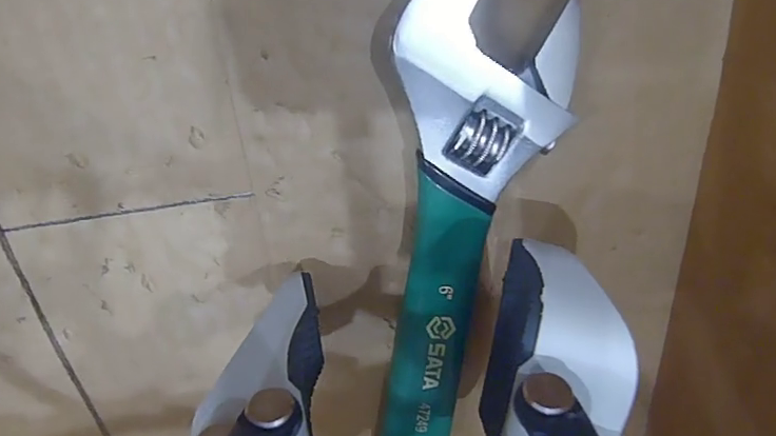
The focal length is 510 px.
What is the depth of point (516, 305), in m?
0.112
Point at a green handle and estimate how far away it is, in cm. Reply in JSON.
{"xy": [449, 224], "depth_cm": 11.8}
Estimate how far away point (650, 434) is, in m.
0.169
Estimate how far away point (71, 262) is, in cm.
12.4
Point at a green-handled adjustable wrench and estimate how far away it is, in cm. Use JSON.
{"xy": [482, 117], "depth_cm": 10.7}
